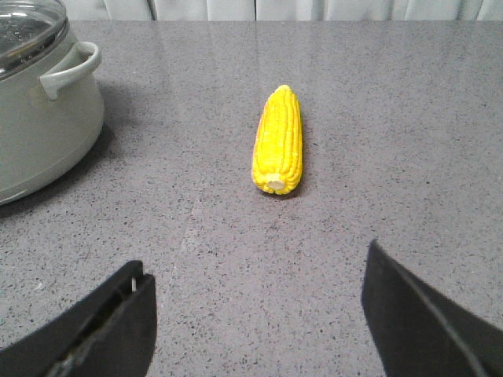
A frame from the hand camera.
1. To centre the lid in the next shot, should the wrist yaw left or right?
left
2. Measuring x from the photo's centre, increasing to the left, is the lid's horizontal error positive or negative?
positive
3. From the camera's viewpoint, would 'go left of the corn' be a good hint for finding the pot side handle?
yes
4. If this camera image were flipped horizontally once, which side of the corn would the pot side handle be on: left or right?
right
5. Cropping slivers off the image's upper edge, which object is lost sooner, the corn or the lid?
the lid
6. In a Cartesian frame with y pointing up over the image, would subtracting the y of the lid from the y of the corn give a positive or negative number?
negative
